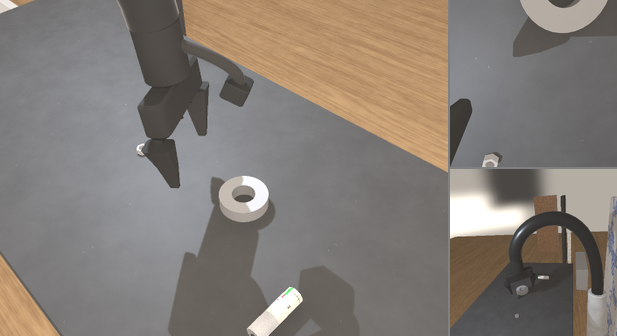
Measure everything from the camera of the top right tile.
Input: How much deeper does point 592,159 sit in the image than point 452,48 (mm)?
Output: 59 millimeters
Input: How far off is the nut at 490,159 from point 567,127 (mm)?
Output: 92 millimeters
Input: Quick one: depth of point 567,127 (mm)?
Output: 194 millimeters
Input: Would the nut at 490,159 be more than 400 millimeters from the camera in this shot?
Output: no
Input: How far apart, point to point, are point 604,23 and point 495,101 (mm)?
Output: 124 millimeters
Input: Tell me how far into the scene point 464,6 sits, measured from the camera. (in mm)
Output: 142 millimeters
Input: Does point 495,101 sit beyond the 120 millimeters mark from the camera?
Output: yes
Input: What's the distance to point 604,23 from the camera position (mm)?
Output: 152 millimeters
